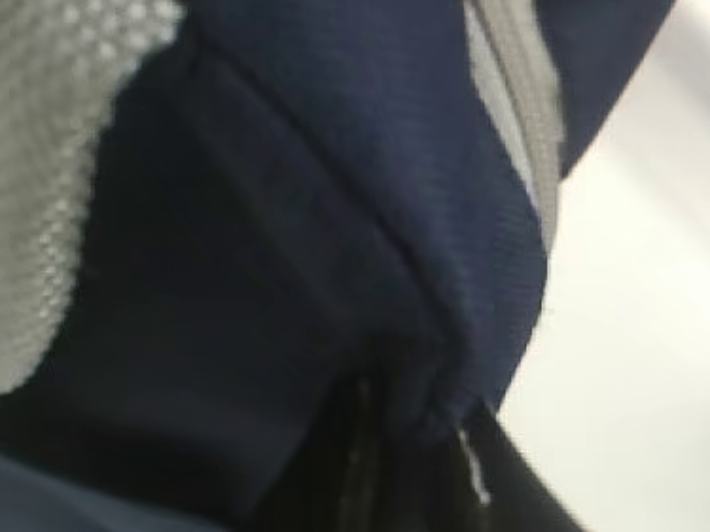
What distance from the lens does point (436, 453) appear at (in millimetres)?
99

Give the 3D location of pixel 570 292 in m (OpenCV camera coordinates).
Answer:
(0.076, 0.009, 0.326)

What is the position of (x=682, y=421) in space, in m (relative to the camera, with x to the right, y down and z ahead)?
(0.117, 0.055, 0.336)

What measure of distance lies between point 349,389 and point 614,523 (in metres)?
0.224

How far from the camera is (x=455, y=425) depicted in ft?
0.333

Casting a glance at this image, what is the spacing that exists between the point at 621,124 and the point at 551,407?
12.4cm

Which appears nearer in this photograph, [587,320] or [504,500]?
[504,500]

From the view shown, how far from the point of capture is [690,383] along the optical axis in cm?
34.2

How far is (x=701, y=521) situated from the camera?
33.1 cm

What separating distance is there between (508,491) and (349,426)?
20mm

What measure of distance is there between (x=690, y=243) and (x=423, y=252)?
0.961 ft

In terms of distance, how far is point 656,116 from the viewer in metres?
0.376

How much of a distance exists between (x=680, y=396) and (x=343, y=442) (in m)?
0.268

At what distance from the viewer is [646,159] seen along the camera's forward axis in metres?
0.365

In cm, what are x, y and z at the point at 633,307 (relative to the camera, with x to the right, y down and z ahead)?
(10.1, 1.5, 33.8)

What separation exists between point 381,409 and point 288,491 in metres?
0.019

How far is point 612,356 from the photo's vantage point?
327 millimetres

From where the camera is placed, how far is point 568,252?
332 millimetres

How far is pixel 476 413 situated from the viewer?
0.106 meters
